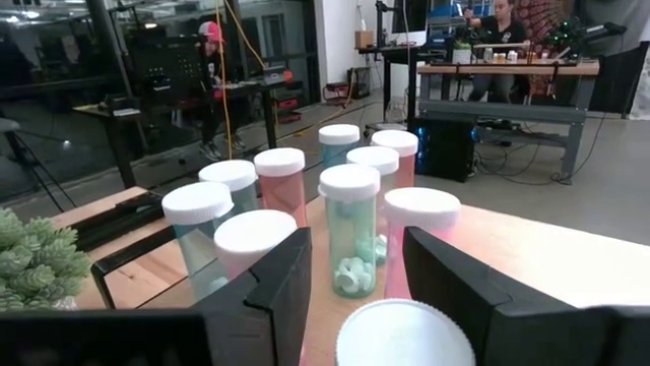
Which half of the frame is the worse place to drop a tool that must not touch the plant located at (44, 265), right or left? left
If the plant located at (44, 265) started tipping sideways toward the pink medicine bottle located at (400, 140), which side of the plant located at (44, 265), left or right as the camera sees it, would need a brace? right
